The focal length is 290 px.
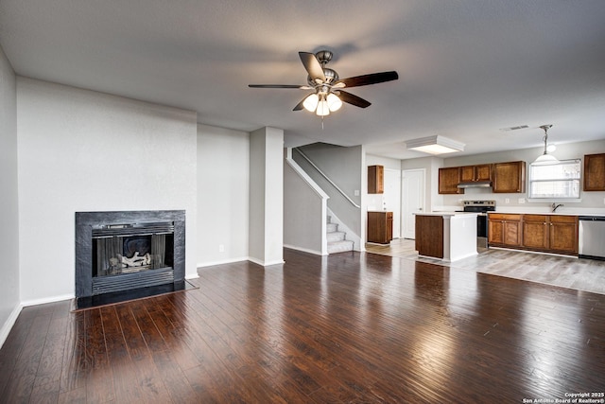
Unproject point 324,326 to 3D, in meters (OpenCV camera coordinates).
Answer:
(0.20, 1.13, 2.59)

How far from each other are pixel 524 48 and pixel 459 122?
93.1 inches

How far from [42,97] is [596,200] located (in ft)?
31.2

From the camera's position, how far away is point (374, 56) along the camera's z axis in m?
2.55

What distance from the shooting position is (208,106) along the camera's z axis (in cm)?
392

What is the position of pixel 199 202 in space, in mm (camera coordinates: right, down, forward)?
(-1715, 0, 4797)

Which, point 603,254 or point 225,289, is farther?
point 603,254

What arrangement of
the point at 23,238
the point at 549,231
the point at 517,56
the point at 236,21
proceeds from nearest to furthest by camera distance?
1. the point at 236,21
2. the point at 517,56
3. the point at 23,238
4. the point at 549,231

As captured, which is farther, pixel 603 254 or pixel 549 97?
pixel 603 254

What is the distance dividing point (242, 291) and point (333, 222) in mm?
4106

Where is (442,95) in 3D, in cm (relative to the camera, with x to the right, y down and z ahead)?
(170, -129, 347)

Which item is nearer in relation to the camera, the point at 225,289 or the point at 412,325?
the point at 412,325

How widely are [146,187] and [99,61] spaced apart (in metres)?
1.56

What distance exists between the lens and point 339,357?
2096 millimetres

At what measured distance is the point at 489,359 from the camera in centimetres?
209

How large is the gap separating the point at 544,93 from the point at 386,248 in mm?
4365

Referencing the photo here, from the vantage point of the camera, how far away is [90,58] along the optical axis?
2625 millimetres

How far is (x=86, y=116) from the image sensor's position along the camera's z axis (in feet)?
11.1

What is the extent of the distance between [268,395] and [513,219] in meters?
7.09

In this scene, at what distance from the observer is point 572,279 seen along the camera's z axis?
165 inches

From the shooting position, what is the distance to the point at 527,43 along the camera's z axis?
233 cm

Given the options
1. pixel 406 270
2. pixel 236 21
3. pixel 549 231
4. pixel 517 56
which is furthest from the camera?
pixel 549 231

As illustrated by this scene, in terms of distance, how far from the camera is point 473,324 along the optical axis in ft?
8.82
